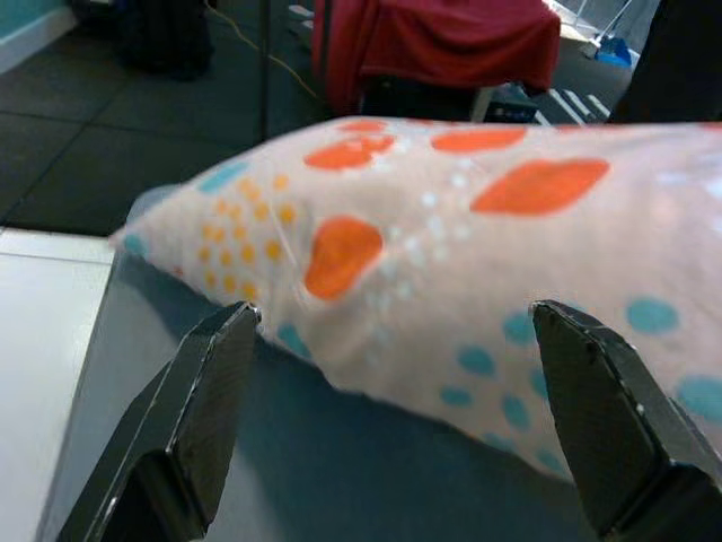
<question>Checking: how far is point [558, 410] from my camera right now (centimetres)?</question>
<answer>9.9</answer>
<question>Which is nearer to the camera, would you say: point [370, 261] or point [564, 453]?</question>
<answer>point [564, 453]</answer>
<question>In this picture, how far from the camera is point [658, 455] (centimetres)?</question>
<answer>6.8</answer>
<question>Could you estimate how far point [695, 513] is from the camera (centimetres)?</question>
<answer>6.7</answer>
